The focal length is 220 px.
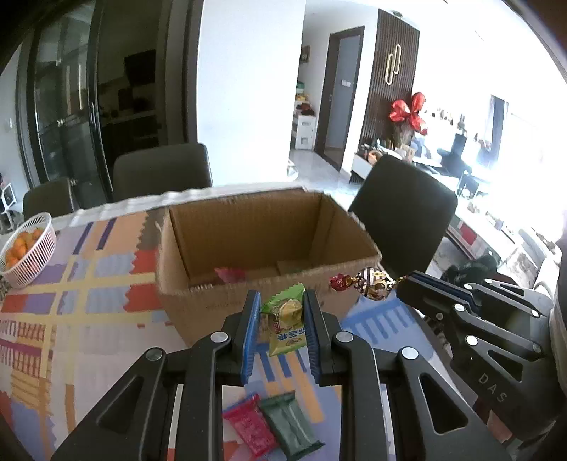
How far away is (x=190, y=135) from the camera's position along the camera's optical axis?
1129 mm

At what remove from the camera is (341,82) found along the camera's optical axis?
2.645 meters

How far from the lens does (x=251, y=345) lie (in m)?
0.088

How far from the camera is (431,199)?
58.7 cm

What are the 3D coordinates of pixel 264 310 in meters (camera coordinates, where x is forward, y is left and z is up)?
(0.121, 0.009, -0.040)

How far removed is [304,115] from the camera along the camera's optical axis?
3.127 meters

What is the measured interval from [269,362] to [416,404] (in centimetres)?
25.7

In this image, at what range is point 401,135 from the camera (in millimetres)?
2124

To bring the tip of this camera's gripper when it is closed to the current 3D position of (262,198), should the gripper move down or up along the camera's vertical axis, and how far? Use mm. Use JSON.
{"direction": "up", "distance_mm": 94}

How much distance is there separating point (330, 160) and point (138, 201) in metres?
3.070

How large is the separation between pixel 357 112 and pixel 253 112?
164.0cm

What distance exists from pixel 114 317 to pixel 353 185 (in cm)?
269.3

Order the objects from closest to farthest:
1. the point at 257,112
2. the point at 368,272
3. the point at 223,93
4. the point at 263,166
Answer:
the point at 368,272, the point at 223,93, the point at 257,112, the point at 263,166

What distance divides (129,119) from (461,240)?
13.975 ft

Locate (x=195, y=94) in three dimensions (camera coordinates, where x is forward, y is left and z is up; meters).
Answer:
(0.971, 0.488, 0.841)

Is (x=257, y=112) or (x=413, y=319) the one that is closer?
(x=413, y=319)

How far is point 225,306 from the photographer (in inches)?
7.50

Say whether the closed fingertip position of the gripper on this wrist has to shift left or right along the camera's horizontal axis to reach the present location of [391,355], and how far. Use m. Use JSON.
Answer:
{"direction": "right", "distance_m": 0.045}

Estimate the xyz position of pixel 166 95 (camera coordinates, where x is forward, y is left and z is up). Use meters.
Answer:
(1.070, 0.766, 0.977)

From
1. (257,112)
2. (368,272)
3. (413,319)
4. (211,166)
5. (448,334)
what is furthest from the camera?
(211,166)

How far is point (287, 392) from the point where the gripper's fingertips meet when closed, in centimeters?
18.1

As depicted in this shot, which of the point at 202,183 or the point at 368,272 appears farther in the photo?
the point at 202,183

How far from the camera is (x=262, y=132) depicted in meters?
1.259

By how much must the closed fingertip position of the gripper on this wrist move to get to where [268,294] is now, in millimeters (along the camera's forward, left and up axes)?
(63, 11, -14)

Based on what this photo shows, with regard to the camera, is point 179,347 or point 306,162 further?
point 306,162

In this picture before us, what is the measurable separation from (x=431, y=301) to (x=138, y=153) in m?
0.847

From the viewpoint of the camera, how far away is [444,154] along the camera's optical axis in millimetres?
2673
